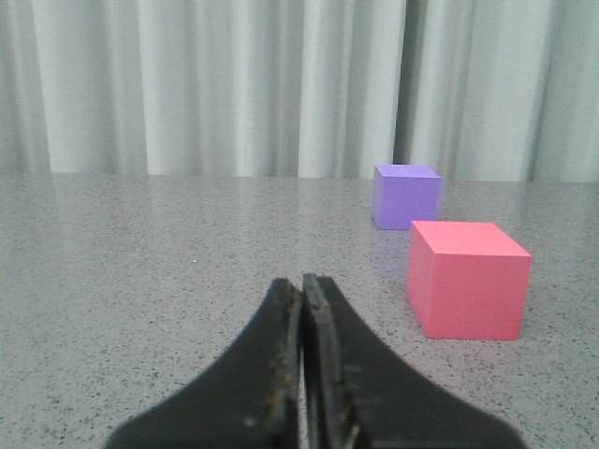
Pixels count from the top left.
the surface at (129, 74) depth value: 0.673 meters
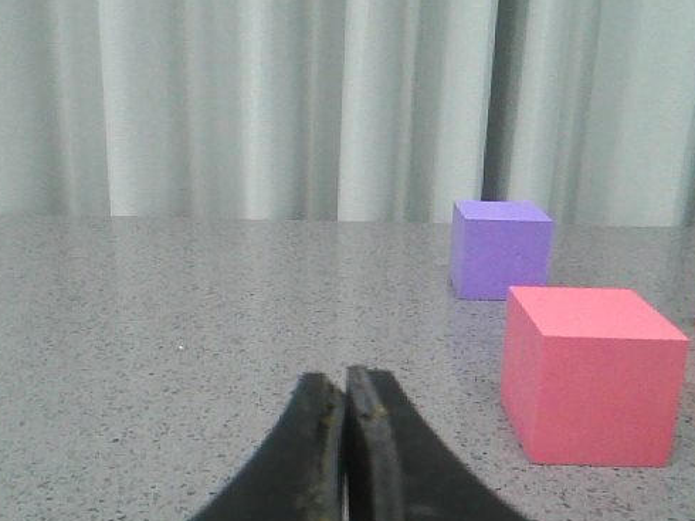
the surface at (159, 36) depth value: 0.664 meters
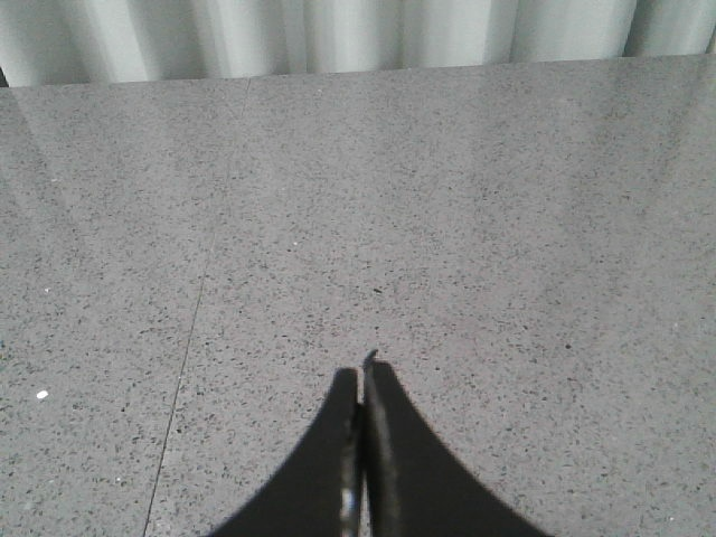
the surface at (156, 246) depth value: 0.420 meters
